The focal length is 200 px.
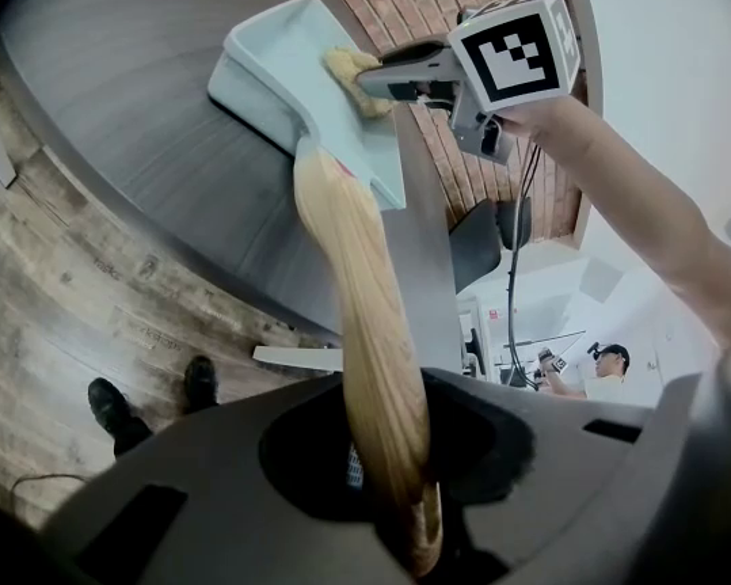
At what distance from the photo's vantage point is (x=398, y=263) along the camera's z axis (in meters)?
0.223

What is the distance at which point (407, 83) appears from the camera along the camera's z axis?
123mm

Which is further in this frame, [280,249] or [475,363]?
[475,363]

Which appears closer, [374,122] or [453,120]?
[453,120]

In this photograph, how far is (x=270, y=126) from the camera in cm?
8.7

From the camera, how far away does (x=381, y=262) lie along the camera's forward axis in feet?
0.282

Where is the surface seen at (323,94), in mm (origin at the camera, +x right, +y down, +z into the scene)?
(-42, -170, 131)

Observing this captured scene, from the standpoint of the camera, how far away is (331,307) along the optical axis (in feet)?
0.410

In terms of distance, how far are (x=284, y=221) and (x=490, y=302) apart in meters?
1.326

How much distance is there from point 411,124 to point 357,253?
0.636 meters

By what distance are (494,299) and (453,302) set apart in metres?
0.883

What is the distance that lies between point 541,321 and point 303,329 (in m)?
1.940

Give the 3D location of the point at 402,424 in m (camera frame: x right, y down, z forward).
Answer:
(0.013, 0.050, 0.070)

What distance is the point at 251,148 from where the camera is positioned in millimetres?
87

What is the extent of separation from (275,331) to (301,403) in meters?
0.969

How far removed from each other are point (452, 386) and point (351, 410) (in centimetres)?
4.0

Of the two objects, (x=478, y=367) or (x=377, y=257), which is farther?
(x=478, y=367)

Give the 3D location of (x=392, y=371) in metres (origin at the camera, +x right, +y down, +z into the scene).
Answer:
(0.010, 0.030, 0.074)

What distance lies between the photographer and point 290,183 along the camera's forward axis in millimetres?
108

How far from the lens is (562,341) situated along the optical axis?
157.3cm

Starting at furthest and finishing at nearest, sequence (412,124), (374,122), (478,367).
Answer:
(478,367), (412,124), (374,122)

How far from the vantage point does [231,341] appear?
2.491 ft

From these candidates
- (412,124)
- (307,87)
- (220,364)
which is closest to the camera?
(307,87)
